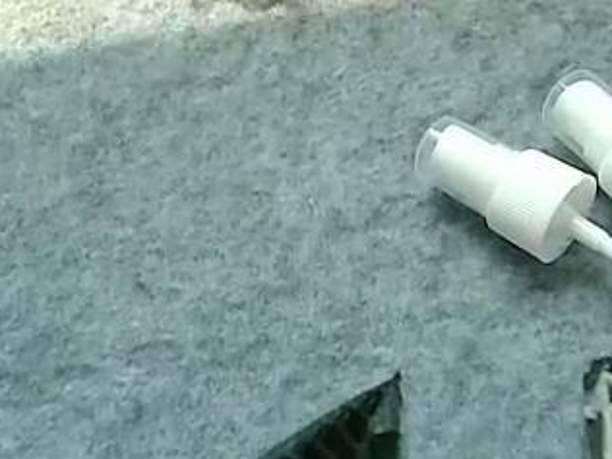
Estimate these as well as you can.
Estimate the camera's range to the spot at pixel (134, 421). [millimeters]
225 millimeters.
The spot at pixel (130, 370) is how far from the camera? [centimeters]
Estimated at 23.2 centimeters.
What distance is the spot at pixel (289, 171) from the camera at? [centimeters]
About 24.6 centimeters from the camera.
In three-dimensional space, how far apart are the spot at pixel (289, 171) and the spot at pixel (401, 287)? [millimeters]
About 50 millimeters, straight-line.
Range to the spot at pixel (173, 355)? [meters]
The depth is 0.230 meters.
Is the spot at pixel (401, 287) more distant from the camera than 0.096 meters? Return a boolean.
true
